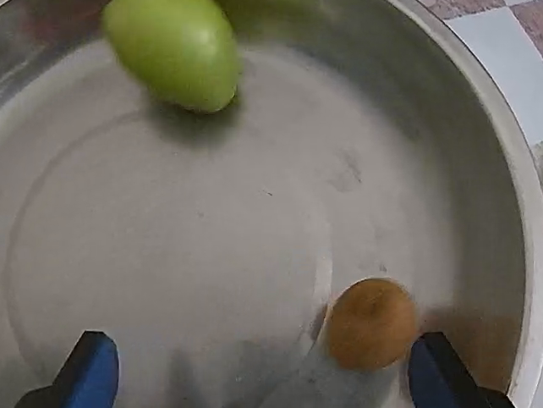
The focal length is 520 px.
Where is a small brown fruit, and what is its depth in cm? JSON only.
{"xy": [370, 323], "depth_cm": 14.6}
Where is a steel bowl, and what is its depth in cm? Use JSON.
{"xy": [517, 167], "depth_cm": 13.7}
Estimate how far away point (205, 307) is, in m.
0.164
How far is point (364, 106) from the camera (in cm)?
17.7
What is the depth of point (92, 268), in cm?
17.0
